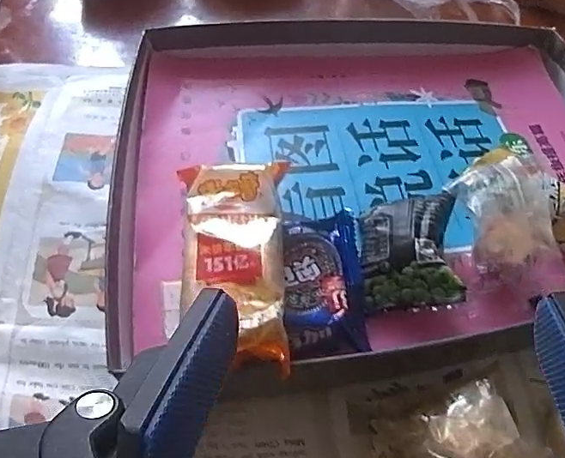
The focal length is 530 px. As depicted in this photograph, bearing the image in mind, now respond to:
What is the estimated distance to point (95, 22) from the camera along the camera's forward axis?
1.304 ft

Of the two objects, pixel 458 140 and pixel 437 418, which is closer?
pixel 437 418

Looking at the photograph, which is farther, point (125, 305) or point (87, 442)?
point (125, 305)

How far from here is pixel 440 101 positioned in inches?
13.03

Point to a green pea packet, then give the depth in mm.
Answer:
(410, 259), 222 mm

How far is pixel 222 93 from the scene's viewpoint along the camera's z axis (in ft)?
1.067

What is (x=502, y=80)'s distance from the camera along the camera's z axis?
0.343 meters

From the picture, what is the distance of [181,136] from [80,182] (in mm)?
66

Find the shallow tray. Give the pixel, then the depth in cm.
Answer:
[123,191], 25.6 cm

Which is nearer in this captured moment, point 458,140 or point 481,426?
point 481,426

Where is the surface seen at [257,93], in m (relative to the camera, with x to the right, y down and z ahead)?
(-0.017, -0.085, 0.327)

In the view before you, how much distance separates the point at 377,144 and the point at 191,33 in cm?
14.2

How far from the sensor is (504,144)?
12.20 inches

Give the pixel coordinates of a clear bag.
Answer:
(501,217)

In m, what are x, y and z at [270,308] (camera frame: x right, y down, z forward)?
(-0.005, 0.028, 0.184)

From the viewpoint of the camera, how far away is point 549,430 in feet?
0.690

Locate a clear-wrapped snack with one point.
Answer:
(471, 440)

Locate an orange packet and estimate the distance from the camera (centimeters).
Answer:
(229, 250), 20.0 centimeters

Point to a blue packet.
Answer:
(315, 285)

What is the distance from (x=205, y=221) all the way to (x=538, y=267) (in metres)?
0.151

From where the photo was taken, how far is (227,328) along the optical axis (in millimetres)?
118

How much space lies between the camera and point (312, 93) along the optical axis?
1.086 ft

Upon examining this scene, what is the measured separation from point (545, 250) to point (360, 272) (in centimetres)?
8.8
